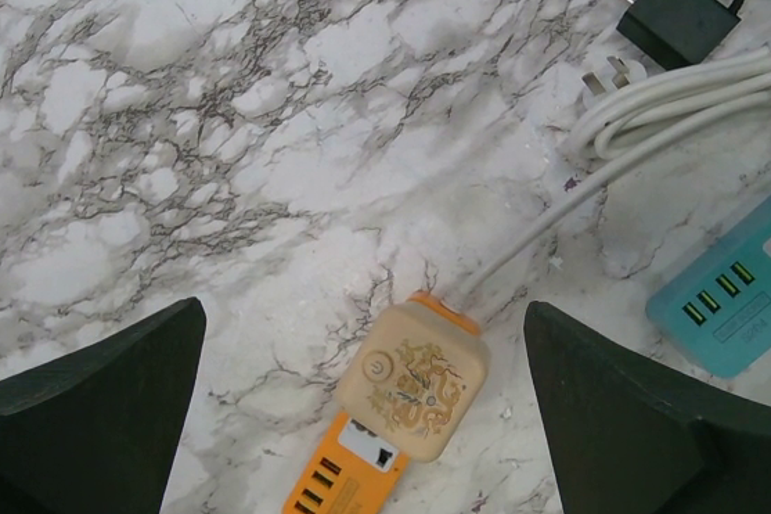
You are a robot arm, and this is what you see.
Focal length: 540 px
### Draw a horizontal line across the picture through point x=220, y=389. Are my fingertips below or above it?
above

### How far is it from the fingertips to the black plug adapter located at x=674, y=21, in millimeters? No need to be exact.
250

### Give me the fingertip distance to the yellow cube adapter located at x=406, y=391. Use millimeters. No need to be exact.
108

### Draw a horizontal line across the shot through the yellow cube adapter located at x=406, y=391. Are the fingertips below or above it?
above

